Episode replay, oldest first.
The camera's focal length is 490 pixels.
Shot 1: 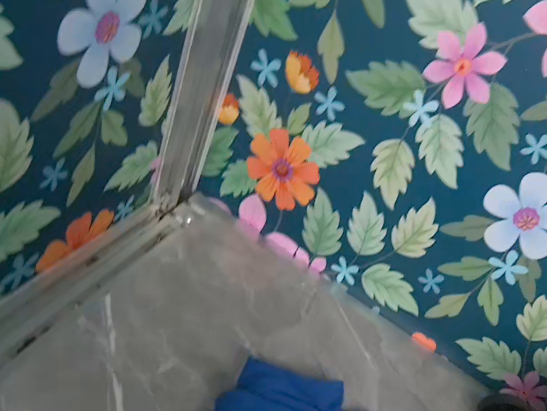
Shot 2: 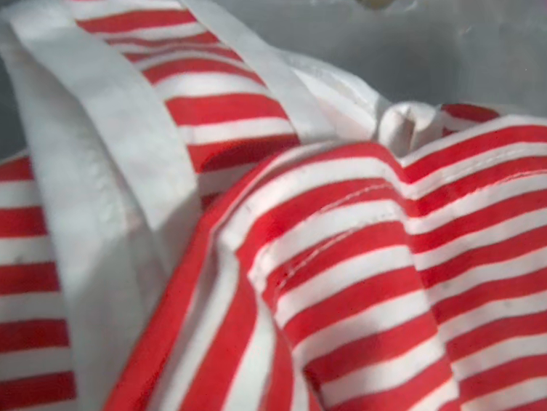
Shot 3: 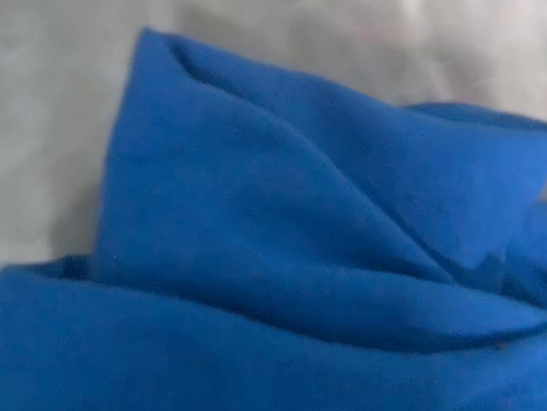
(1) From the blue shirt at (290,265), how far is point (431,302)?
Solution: About 3.6 centimeters
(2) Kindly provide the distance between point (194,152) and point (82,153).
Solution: About 2.2 centimeters
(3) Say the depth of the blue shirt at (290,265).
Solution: About 11.3 centimeters
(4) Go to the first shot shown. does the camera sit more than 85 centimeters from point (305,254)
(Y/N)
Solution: N
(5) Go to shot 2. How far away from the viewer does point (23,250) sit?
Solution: About 9.9 centimeters
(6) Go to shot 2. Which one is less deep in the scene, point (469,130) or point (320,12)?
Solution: Point (469,130)
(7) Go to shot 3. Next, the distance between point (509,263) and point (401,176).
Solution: About 4.1 centimeters
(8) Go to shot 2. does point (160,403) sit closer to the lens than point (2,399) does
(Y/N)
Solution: Y
